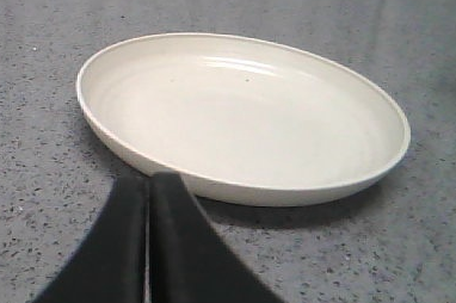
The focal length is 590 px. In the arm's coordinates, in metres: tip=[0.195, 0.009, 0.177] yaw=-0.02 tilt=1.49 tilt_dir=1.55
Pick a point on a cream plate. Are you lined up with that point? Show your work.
Cream plate: pixel (244, 112)
Spot straight below the gripper: below the image
Error right in the image ≈ 0.079 m
Error up in the image ≈ 0.236 m
Image right, in the arm's axes = (cos(yaw), sin(yaw)) = (cos(-0.02), sin(-0.02)) = (1.000, -0.020)
Image up, in the arm's axes = (-sin(yaw), cos(yaw)) = (0.020, 1.000)
Move = error right · image right + error up · image up = 0.079 · (1.000, -0.020) + 0.236 · (0.020, 1.000) = (0.084, 0.234) m
Target = tip + move = (0.195, 0.009) + (0.084, 0.234) = (0.279, 0.243) m
Distance to move = √(0.084² + 0.234²) = 0.249 m
Lined up (within 0.02 m)? 0.249 ≥ 0.02, so no
